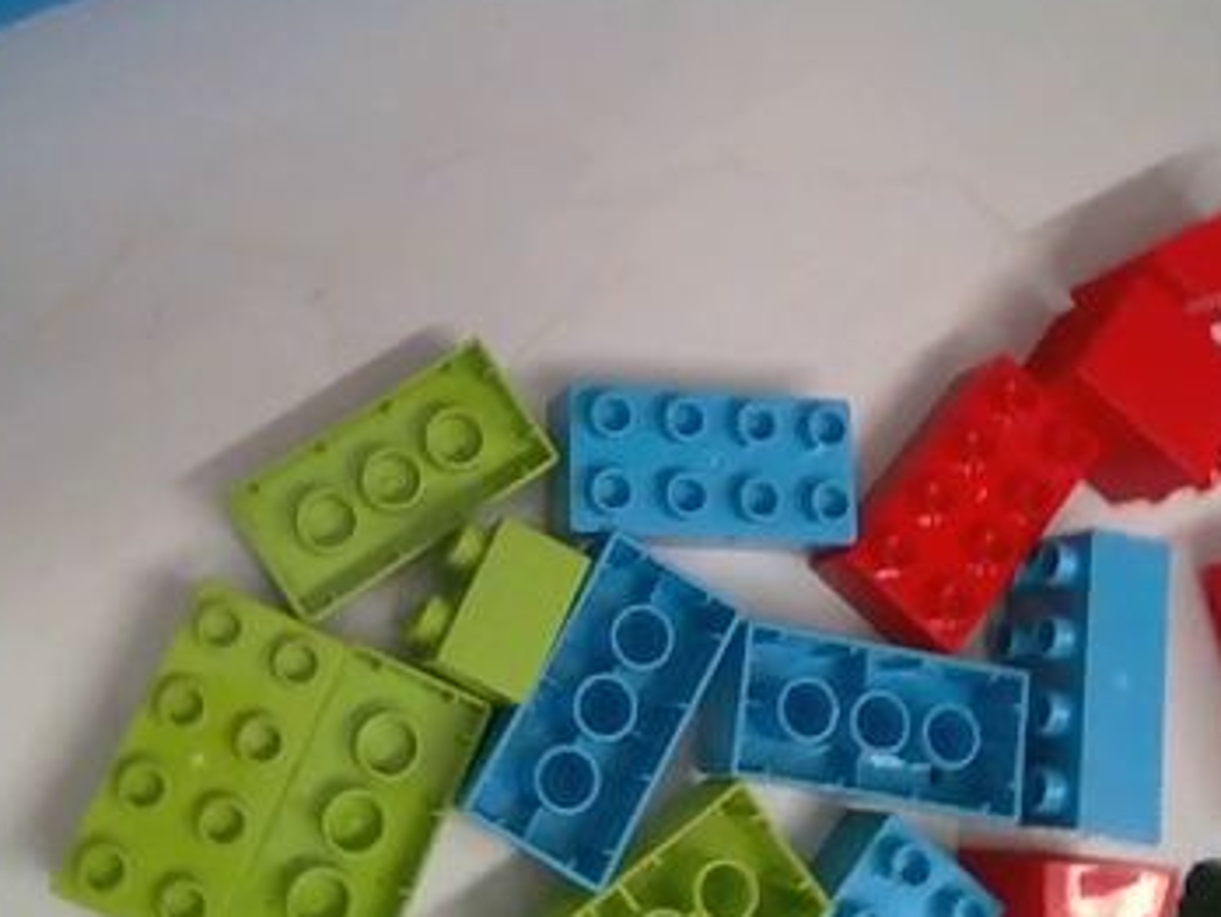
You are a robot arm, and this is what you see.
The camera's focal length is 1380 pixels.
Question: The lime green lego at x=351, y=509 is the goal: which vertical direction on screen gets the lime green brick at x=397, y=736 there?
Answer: up

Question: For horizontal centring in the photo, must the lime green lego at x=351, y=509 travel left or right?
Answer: right

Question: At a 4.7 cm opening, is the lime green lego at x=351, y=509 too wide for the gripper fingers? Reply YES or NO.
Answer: NO

